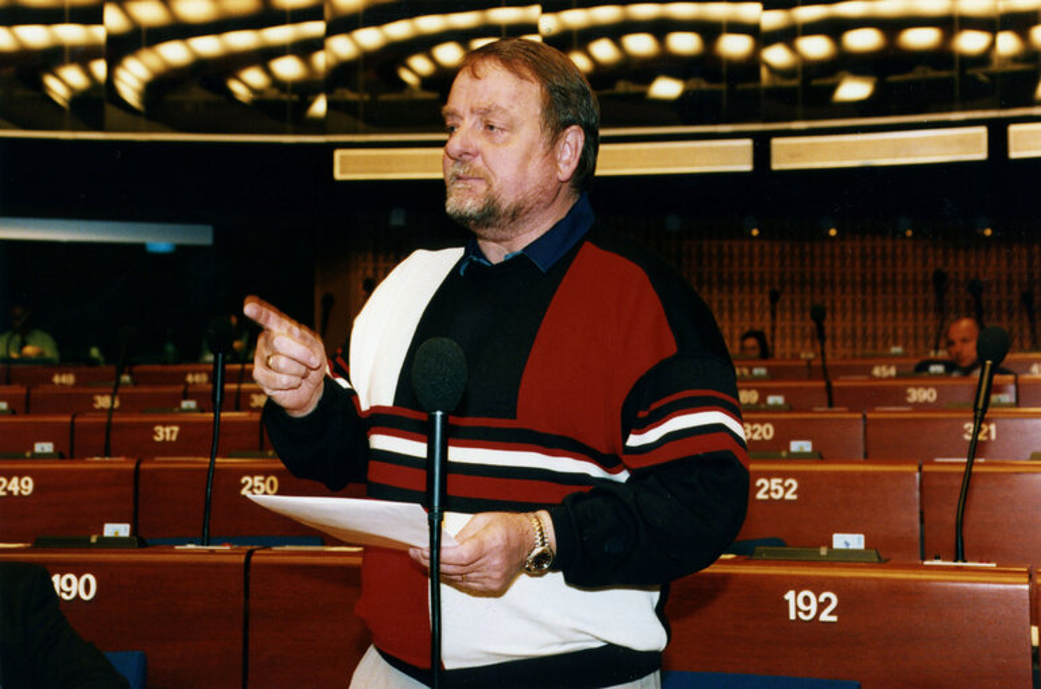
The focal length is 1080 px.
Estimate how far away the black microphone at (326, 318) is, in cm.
839.5
